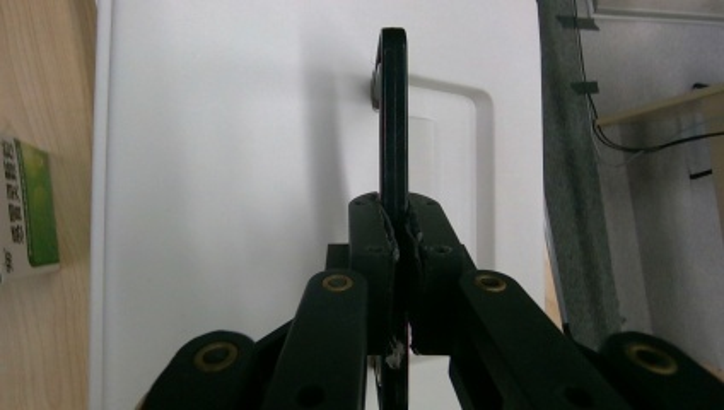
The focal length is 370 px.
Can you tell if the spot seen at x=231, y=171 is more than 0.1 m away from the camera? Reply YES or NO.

YES.

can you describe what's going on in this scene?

a black two-fingered gripper is holding a slim dark object upright over a white surface with a recessed outline in it. a green and white box with dark writing sits on the wood-look surface to the left. on the right there's a grey strip with some dark tape and a few cables beyond it.

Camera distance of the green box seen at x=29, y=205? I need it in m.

The depth is 0.23 m.

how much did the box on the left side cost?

i can't tell what it cost from the photo.

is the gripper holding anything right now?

yes, it's gripping a thin, dark, flat object that's seen edge-on.

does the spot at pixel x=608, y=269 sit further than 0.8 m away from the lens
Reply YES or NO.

YES.

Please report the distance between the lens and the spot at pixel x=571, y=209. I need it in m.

Depth: 1.32 m.

